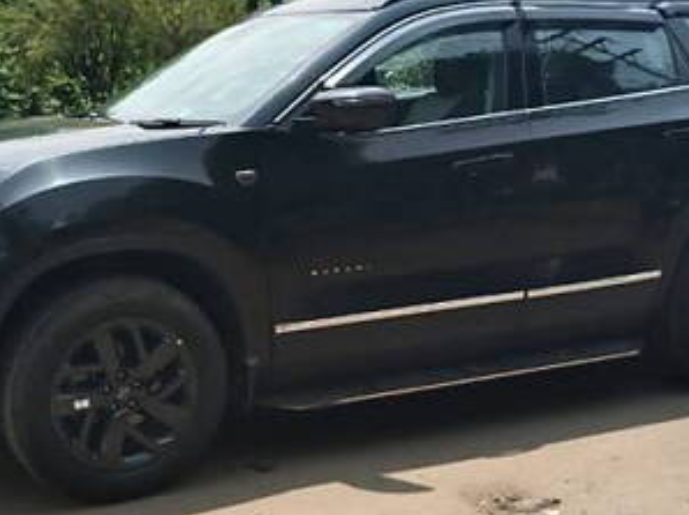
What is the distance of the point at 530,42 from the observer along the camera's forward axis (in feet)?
16.8

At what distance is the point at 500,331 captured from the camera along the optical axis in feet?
16.4

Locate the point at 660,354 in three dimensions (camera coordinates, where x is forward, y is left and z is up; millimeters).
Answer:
(5660, -1446, -445)

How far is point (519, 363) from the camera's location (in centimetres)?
504

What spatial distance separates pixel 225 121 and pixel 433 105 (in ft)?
2.90

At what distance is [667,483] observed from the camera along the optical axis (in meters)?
4.55

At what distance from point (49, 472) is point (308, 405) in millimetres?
996

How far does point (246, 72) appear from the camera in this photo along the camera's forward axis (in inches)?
193

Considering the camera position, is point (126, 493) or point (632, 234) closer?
point (126, 493)

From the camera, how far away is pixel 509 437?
5.06 metres

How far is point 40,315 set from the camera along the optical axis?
4046mm

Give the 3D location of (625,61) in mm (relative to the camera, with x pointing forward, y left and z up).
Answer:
(5392, -1234, 868)

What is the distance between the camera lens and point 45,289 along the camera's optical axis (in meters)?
4.11

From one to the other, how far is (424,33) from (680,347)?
1.91 metres

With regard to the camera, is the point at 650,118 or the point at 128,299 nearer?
the point at 128,299

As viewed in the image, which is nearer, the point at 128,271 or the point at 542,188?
the point at 128,271

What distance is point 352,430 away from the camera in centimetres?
511

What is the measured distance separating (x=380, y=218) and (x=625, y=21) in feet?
5.47

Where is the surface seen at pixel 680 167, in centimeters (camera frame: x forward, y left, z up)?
(537, -147, 40)

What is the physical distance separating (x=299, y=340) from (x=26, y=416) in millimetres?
1065

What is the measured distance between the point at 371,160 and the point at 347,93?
0.30 m
